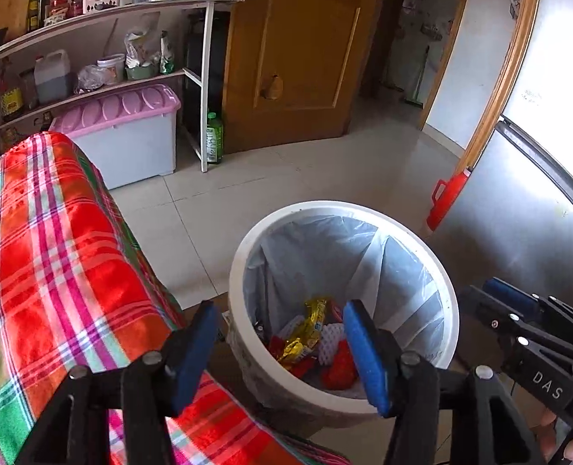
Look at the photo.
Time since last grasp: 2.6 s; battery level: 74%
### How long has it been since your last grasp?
2.6 s

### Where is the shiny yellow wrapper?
In the lined round bin

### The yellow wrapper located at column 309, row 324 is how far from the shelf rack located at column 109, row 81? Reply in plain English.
Best guess: 45.1 in.

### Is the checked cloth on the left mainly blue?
No, it is mainly red.

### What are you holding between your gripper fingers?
Nothing visible

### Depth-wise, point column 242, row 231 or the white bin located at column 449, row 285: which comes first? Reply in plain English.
Should be the white bin located at column 449, row 285.

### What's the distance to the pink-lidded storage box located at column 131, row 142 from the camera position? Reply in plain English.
I'd say 32.4 in.

